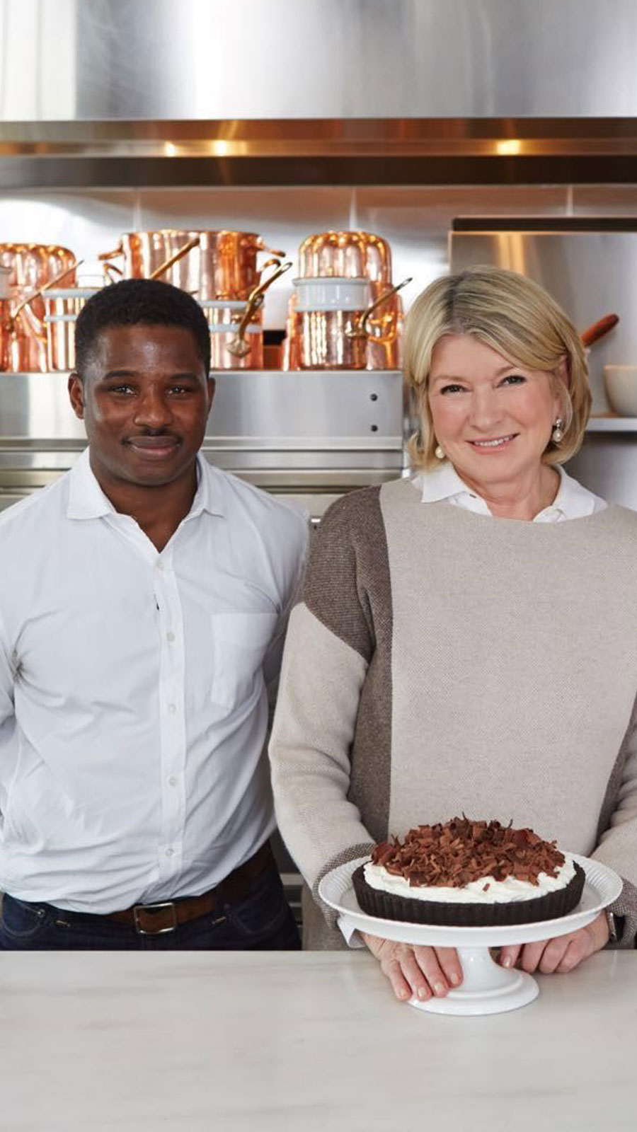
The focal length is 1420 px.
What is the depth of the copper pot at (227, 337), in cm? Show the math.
Opposite edges: (230, 300), (230, 371)
Real size ≈ 13.2 cm
Size in the image = 371 - 300 = 71 px
Depth = focal length × real size / size in the image = 1420 × 13.2 / 71 = 264.0 cm
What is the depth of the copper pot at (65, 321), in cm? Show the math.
Opposite edges: (69, 287), (69, 372)
Real size ≈ 16.0 cm
Size in the image = 372 - 287 = 85 px
Depth = focal length × real size / size in the image = 1420 × 16.0 / 85 = 267.3 cm
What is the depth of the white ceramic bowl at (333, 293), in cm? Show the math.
Opposite edges: (294, 295), (371, 294)
Real size ≈ 14.1 cm
Size in the image = √((371 - 294)² + (295 - 294)²) = 77 px
Depth = focal length × real size / size in the image = 1420 × 14.1 / 77 = 260.0 cm
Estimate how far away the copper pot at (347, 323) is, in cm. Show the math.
Opposite edges: (287, 367), (411, 278)
Real size ≈ 28.4 cm
Size in the image = √((411 - 287)² + (367 - 278)²) = 153 px
Depth = focal length × real size / size in the image = 1420 × 28.4 / 153 = 263.6 cm
